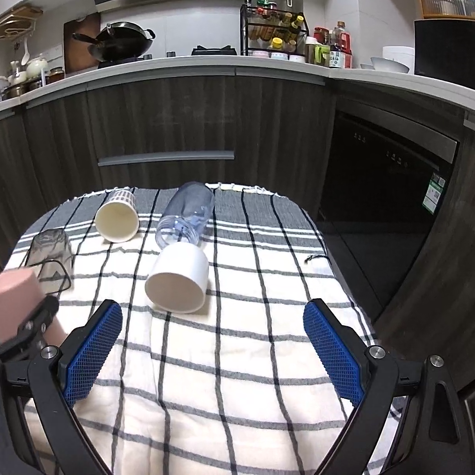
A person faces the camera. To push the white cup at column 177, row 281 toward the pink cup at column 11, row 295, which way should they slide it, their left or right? Right
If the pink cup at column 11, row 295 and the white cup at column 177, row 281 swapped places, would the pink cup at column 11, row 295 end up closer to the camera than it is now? No
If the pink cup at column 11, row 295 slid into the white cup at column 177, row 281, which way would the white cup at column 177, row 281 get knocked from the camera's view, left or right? Right
